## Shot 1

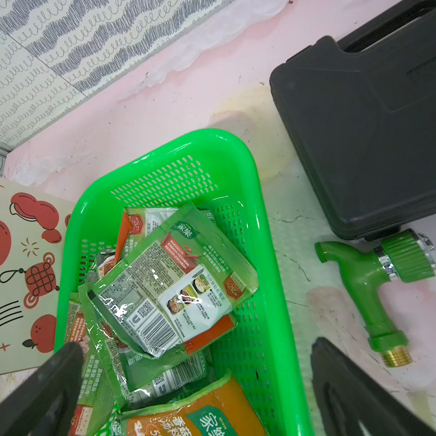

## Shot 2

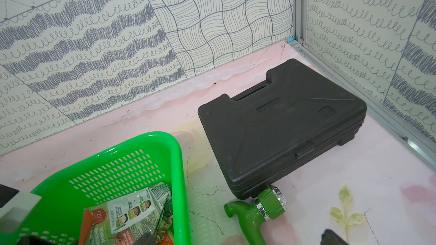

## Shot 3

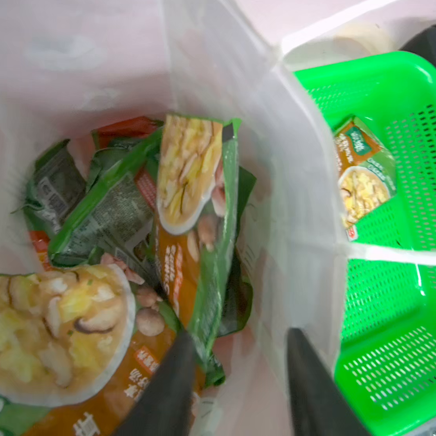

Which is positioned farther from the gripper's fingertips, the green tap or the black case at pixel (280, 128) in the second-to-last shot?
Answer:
The black case
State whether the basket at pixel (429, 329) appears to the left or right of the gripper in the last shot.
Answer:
Right
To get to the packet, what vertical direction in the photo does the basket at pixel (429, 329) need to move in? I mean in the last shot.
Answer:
Up
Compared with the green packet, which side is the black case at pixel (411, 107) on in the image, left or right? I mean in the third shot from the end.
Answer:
Right
